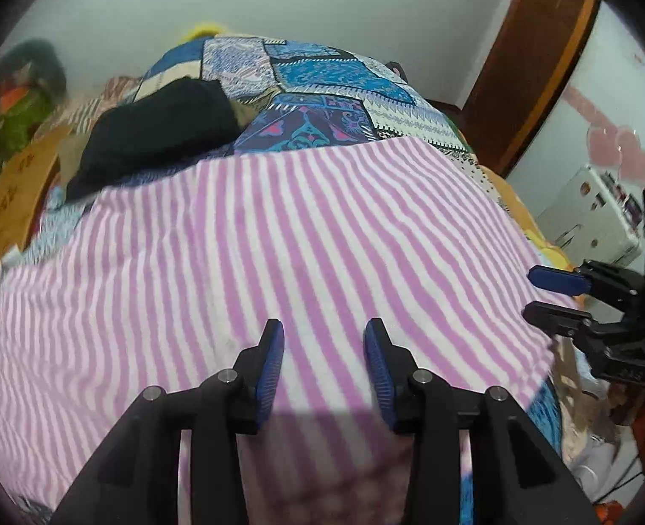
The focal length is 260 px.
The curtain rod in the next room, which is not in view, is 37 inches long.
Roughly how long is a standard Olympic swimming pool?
An Olympic swimming pool is 50 metres long.
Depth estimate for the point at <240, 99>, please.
425 mm.
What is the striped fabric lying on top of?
A blue patchwork-patterned cover
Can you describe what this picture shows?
Black gripper jaws reach toward a striped cloth spread over a blue patchwork-patterned cover, with a dark folded cloth behind it and a wall with heart decorations to the right.
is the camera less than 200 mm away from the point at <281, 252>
Yes.
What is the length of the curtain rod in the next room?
37 inches
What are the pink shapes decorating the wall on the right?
Hearts
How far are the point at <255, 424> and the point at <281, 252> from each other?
110 mm.
